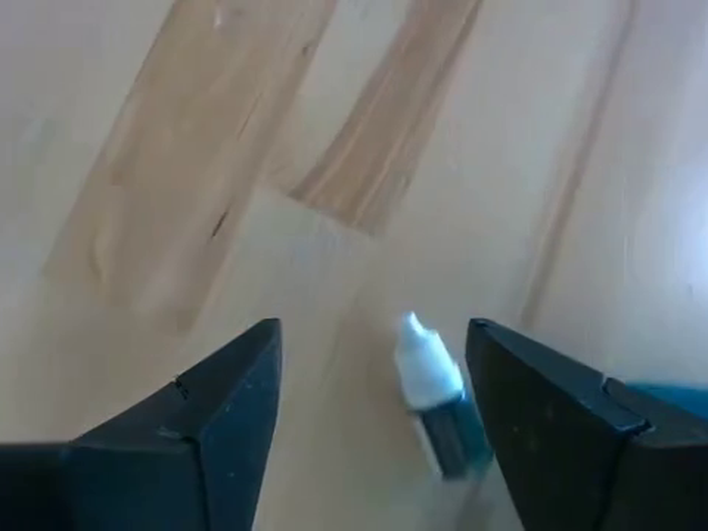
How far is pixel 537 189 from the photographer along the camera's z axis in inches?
6.46

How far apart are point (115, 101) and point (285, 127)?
1.89 inches

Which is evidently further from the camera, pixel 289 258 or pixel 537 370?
pixel 289 258

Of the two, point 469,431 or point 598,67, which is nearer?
point 469,431

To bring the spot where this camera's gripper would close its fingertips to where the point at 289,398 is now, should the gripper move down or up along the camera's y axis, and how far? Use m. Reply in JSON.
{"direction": "down", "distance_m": 0.021}

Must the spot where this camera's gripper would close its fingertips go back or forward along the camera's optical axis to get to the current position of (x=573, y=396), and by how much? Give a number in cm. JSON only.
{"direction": "back", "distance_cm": 4.0}

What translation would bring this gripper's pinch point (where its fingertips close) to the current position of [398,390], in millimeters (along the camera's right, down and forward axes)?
(6, 20, 40)

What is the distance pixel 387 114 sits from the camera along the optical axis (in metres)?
0.152

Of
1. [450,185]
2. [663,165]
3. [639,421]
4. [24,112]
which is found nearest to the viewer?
[639,421]

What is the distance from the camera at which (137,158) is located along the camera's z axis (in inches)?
5.24

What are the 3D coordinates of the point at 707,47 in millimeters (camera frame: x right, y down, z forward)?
(136, -84, 186)

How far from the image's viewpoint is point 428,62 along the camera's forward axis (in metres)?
0.156

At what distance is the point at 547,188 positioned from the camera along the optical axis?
0.541ft

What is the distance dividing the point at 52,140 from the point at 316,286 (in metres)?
0.084

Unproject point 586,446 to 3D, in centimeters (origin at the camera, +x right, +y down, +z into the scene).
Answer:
(3.2, 2.5, 6.6)

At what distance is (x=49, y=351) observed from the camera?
0.411 ft

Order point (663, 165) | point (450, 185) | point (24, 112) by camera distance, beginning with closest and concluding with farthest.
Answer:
point (24, 112) < point (450, 185) < point (663, 165)

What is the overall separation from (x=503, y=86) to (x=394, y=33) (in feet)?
0.135

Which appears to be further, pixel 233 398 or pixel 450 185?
pixel 450 185

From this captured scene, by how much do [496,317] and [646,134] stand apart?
0.091m

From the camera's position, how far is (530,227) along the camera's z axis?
0.163 meters

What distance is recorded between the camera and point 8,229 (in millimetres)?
124

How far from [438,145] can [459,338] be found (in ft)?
0.206

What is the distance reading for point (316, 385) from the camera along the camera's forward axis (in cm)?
14.3

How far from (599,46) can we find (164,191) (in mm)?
159

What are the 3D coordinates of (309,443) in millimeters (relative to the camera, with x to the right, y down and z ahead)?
(-13, 53, 141)

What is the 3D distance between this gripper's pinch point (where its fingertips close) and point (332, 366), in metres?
0.039
